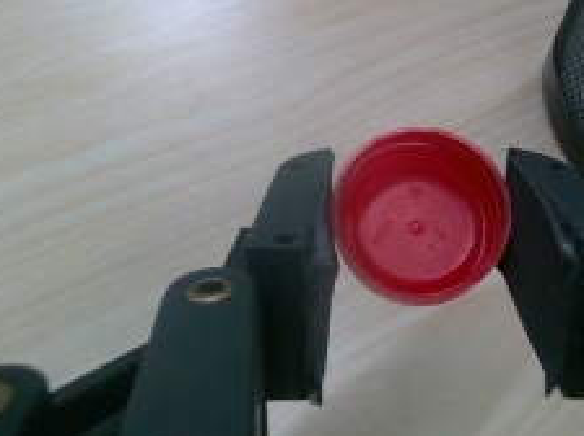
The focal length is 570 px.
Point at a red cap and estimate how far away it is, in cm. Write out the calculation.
Pixel: (419, 214)
Edge pixels: (423, 128), (423, 304)
Apparent size = 304 − 128 = 176 px
Physical size ≈ 2.9 cm
Distance from the camera = focal length × physical size / apparent size = 570 × 2.9 / 176 = 9.4 cm
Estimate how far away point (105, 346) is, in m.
0.16
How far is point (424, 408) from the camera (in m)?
0.16
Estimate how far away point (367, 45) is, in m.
0.26
